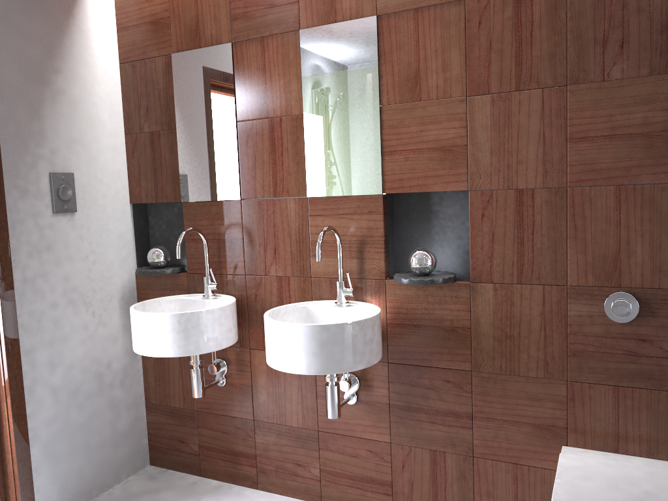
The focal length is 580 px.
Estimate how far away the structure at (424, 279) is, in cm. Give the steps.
Opposite edges: (393, 278), (456, 277)
Real size ≈ 22.7 cm
Size in pixels = sqrt((456 - 393)^2 + (278 - 277)^2) = 63 px
Depth = focal length * real size / size in pixels = 580 * 22.7 / 63 = 209.0 cm
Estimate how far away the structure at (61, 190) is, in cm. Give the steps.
Opposite edges: (61, 172), (64, 212)
Real size ≈ 16.4 cm
Size in pixels = sqrt((64 - 61)^2 + (212 - 172)^2) = 40 px
Depth = focal length * real size / size in pixels = 580 * 16.4 / 40 = 237.8 cm
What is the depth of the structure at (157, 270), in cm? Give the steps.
Opposite edges: (135, 271), (185, 269)
Real size ≈ 23.1 cm
Size in pixels = sqrt((185 - 135)^2 + (271 - 269)^2) = 50 px
Depth = focal length * real size / size in pixels = 580 * 23.1 / 50 = 268.0 cm
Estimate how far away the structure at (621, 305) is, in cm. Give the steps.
Opposite edges: (604, 307), (639, 307)
Real size ≈ 10.9 cm
Size in pixels = 639 - 604 = 35 px
Depth = focal length * real size / size in pixels = 580 * 10.9 / 35 = 180.6 cm
